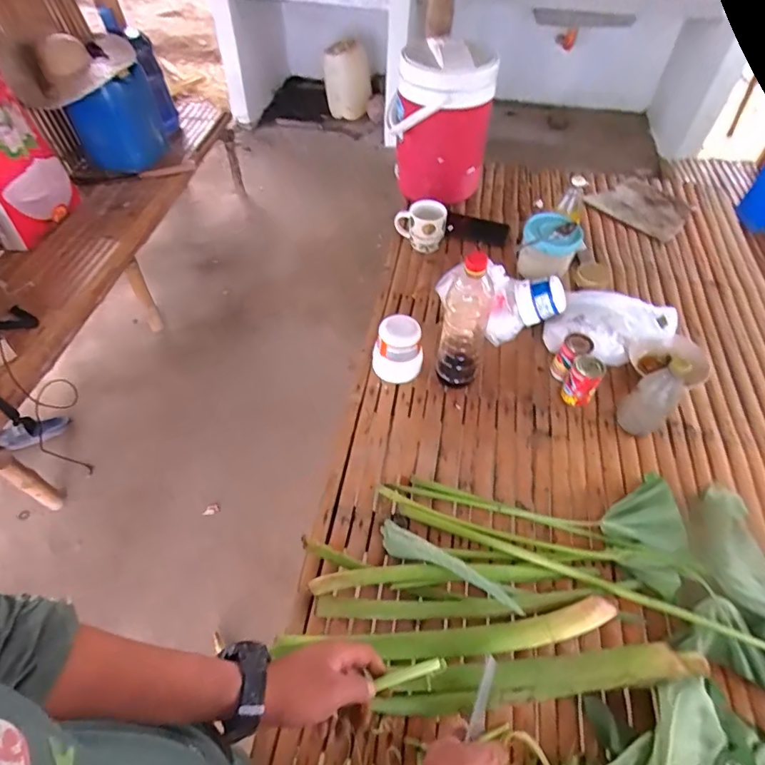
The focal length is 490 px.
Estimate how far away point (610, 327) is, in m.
0.924
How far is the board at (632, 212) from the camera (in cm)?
130.4
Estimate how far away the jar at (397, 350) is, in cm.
92.4
